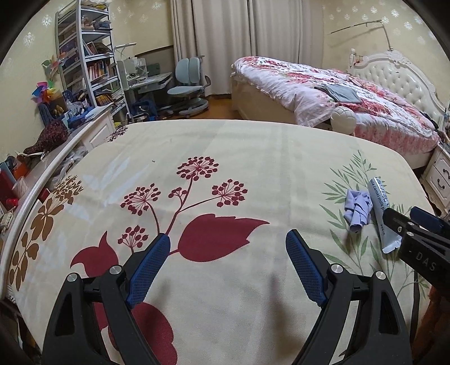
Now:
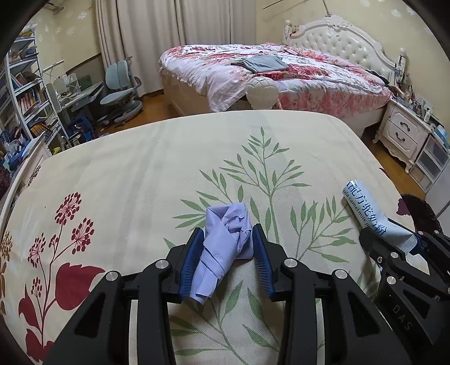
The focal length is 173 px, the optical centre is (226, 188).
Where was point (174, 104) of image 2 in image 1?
[241, 111]
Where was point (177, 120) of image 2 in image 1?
[294, 126]
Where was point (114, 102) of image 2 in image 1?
[182, 95]
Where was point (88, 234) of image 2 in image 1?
[239, 192]
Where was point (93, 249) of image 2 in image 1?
[247, 205]
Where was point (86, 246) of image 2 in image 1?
[239, 201]
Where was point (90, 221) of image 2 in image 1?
[239, 182]
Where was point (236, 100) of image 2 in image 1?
[321, 121]
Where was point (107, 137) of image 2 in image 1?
[226, 121]
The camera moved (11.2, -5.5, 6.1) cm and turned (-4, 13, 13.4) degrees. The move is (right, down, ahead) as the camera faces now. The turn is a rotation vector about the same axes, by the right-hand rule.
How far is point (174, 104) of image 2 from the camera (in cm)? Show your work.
Match in image 1: (241, 111)
Lens distortion: too large to triangulate
Estimated depth ≈ 165.2 cm
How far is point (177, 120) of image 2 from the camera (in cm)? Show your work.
Match in image 1: (294, 126)
Lens distortion: too large to triangulate
Estimated depth ≈ 25.8 cm
